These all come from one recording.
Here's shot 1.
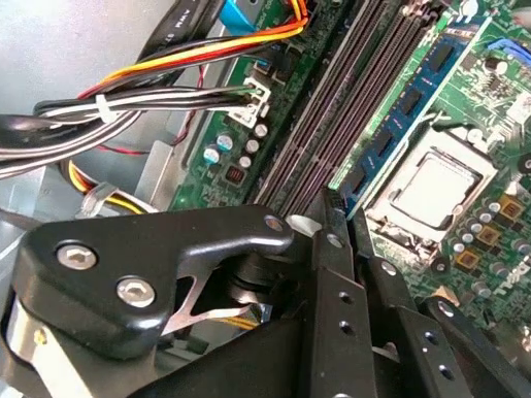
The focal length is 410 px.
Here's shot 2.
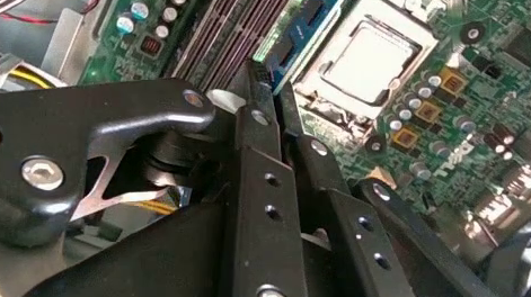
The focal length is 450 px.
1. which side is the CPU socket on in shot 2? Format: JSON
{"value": "right"}
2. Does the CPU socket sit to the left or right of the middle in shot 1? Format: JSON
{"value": "right"}
